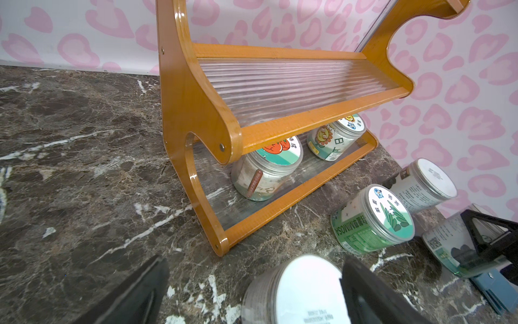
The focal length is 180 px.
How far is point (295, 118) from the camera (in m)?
0.188
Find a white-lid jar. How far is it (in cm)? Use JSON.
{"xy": [263, 168], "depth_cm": 22.9}
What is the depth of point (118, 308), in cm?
6.2
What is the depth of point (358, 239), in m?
0.284
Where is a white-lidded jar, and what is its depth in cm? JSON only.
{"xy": [423, 186], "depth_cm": 34.0}
